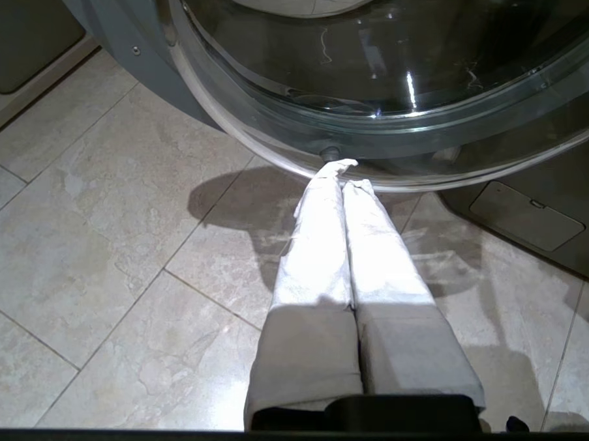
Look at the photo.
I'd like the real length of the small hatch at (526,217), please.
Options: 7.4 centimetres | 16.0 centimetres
16.0 centimetres
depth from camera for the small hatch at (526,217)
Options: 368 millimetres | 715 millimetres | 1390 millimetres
715 millimetres
